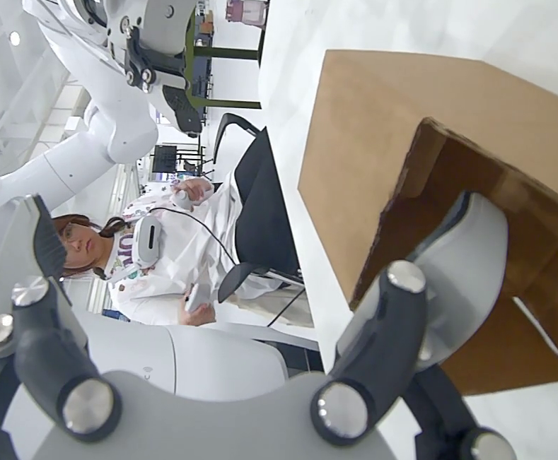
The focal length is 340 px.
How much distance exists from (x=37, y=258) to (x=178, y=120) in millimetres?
144

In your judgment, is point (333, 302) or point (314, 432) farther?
point (333, 302)

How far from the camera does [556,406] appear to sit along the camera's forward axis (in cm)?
14.8

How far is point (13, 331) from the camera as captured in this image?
71 millimetres

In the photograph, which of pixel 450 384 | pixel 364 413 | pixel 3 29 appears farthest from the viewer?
pixel 3 29

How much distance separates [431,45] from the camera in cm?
19.0

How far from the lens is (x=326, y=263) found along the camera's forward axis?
1.267 feet

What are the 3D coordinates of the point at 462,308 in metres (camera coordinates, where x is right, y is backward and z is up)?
(0.039, -0.079, -0.016)

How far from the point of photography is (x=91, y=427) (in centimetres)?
5.6

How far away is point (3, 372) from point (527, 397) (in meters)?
0.194

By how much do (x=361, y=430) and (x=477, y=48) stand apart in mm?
179

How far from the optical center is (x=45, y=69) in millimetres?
5063

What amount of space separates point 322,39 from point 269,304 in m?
0.768

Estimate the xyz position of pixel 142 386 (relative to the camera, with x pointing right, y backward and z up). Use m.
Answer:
(-0.025, -0.064, -0.029)

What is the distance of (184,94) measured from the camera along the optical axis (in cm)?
21.8

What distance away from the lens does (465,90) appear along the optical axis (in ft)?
0.385

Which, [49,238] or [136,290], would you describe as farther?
[136,290]

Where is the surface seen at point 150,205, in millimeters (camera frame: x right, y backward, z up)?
(-414, -1044, 78)

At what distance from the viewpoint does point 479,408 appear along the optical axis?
0.190m

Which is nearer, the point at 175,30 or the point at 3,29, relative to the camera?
the point at 175,30

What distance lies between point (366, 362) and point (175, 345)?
1.644 feet

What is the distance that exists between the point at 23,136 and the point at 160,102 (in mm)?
6388

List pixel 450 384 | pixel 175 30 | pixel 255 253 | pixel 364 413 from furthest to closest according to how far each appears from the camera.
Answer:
pixel 255 253
pixel 175 30
pixel 450 384
pixel 364 413
